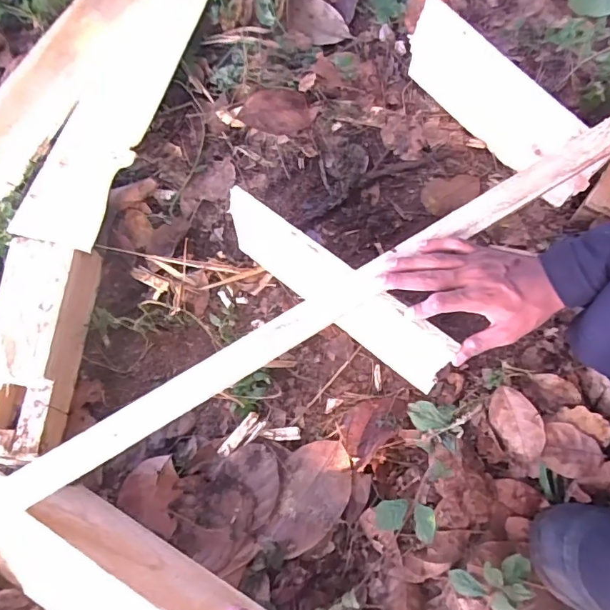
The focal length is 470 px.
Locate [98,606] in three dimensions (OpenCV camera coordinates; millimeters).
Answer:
(-202, 295, 470)

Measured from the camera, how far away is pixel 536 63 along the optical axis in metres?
0.701

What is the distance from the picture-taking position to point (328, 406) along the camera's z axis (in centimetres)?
56.8

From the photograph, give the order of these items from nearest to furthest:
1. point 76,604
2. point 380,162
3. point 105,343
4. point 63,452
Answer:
point 63,452 → point 76,604 → point 105,343 → point 380,162

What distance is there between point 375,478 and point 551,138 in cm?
46.1

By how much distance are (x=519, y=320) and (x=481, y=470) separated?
182 mm

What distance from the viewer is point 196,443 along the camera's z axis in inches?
21.74

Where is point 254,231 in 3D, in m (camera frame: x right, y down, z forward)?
(-0.063, -0.092, 0.588)

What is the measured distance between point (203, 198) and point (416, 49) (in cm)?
37.1

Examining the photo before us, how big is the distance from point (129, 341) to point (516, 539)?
0.499 m

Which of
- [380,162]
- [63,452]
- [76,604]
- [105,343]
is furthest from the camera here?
[380,162]

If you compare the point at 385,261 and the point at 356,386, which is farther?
the point at 356,386

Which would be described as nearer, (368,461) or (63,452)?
(63,452)

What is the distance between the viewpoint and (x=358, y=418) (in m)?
0.557

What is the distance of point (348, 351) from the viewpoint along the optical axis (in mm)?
594

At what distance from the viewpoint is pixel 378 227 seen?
0.646 m

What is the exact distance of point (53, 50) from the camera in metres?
0.744

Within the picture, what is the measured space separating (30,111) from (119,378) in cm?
44.5

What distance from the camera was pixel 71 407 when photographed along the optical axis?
0.567m

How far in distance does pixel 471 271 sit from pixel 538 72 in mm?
442

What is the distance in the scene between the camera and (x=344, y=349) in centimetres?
59.5

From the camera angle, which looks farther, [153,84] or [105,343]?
[153,84]

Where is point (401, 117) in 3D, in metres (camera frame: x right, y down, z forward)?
(0.141, -0.275, 0.688)
